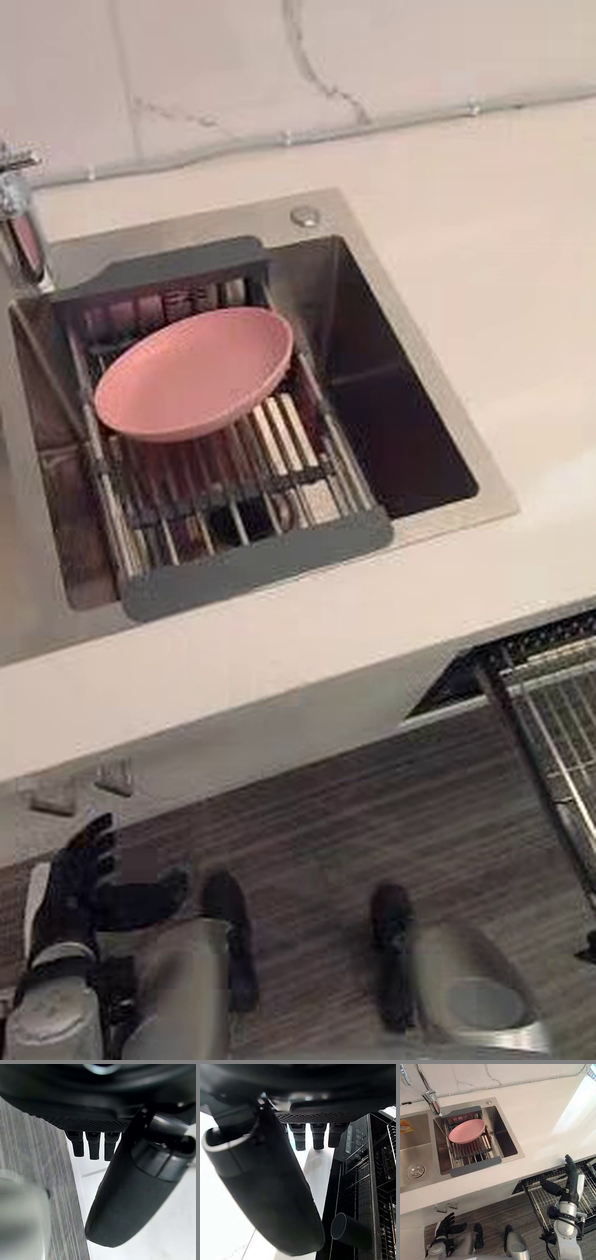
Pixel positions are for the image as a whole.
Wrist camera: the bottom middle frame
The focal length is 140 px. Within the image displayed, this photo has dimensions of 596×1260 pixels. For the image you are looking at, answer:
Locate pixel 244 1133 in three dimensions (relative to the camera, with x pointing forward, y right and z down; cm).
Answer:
(5.3, -2.0, -1.0)

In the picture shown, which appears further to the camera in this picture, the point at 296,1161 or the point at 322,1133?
the point at 322,1133

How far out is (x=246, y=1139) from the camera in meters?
0.049

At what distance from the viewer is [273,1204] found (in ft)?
0.201

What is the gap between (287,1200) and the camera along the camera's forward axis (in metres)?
0.062

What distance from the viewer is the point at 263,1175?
2.17 inches

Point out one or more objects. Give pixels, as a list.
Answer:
- dark cylinder (351, 1231)

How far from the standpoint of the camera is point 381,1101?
53 mm

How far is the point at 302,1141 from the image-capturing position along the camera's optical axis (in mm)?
151

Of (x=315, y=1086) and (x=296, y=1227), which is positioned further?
(x=296, y=1227)

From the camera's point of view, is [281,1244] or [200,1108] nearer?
[200,1108]

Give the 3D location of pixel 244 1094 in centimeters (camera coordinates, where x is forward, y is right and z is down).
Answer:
(4.8, -1.8, -2.3)

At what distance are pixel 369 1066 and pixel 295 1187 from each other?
0.053m

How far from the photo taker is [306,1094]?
49 millimetres

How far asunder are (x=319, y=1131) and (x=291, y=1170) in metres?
0.096

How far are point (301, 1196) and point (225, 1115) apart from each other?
0.152 ft

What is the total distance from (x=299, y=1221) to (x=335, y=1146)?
10.7 cm

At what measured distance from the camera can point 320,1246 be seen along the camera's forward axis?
0.266ft
